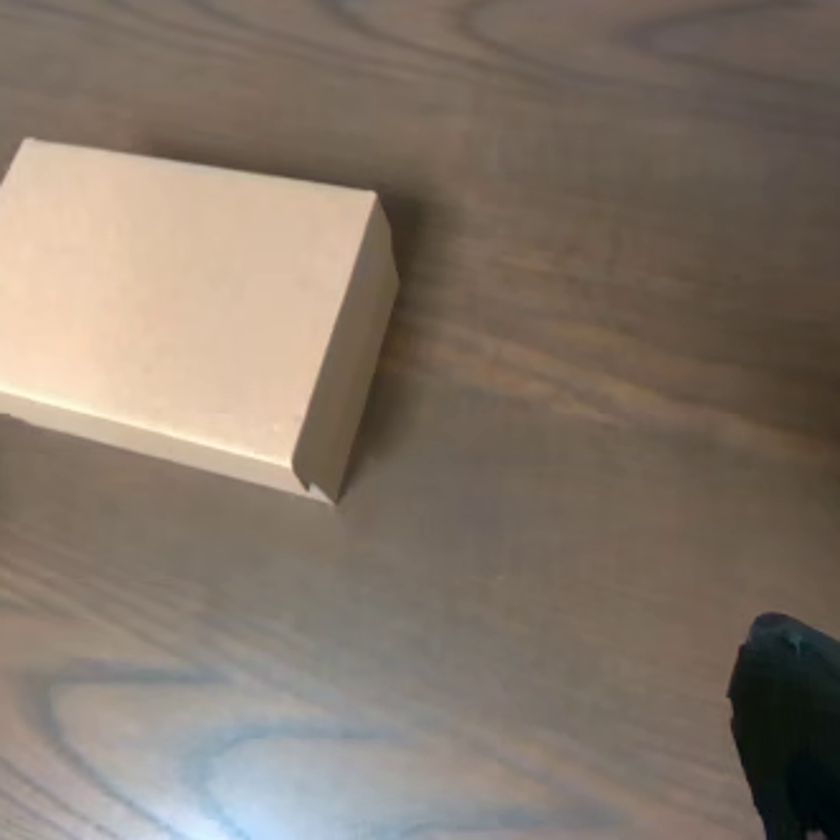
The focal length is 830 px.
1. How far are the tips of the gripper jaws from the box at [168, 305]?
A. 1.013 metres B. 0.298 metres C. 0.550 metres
B.
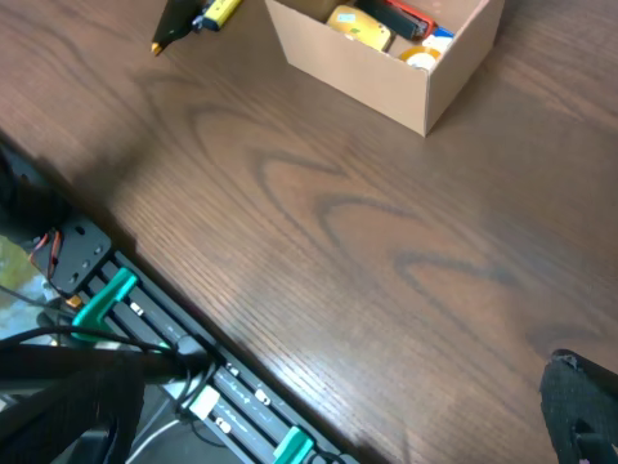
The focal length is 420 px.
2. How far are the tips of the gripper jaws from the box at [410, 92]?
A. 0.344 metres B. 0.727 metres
A.
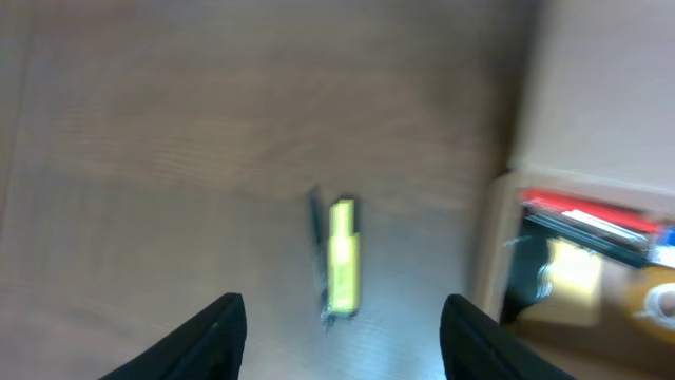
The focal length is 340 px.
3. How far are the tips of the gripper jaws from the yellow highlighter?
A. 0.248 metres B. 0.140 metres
A.
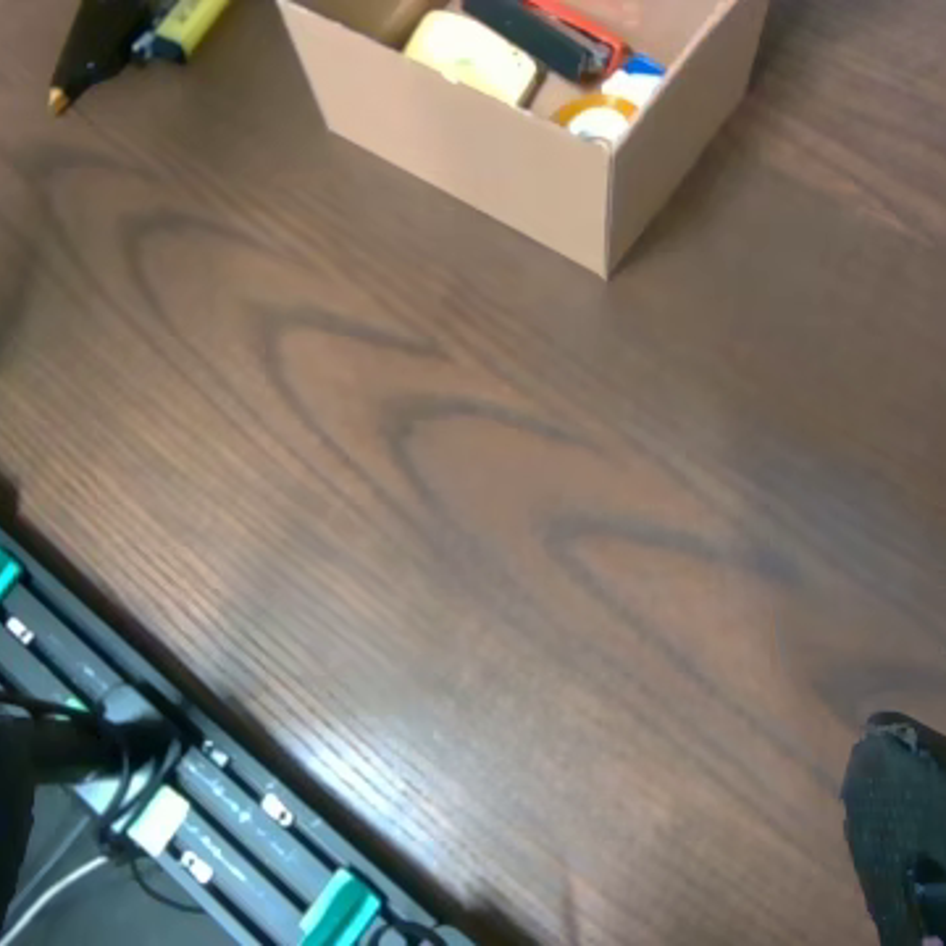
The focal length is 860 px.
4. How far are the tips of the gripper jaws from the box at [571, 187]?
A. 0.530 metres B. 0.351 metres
B.
